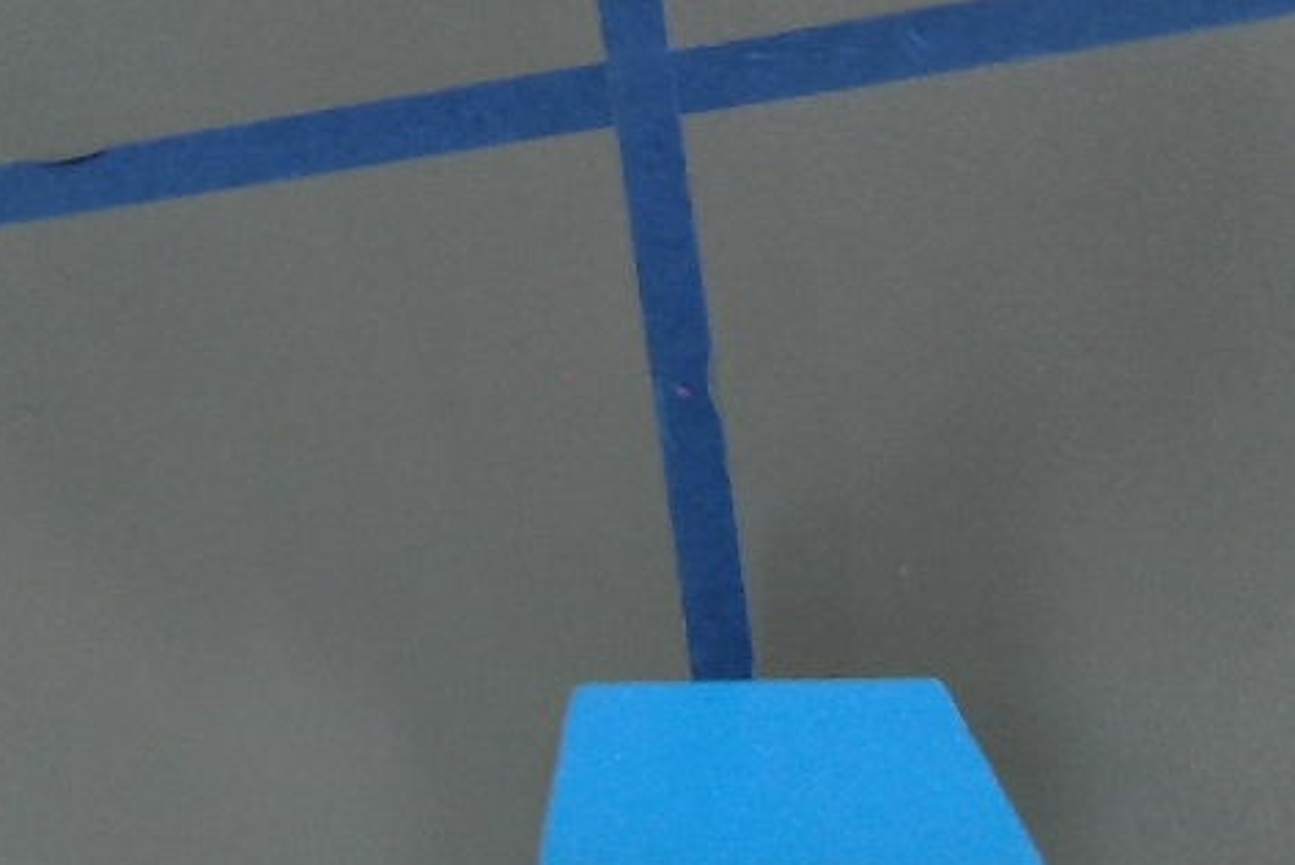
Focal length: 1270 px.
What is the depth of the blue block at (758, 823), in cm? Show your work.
Actual size ≈ 4.8 cm
Opposite edges: (547, 823), (1022, 823)
Size in the image = 1022 - 547 = 475 px
Distance = focal length × actual size / size in the image = 1270 × 4.8 / 475 = 12.8 cm
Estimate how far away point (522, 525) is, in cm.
19.8
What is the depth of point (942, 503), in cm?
18.9
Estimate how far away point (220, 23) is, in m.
0.204
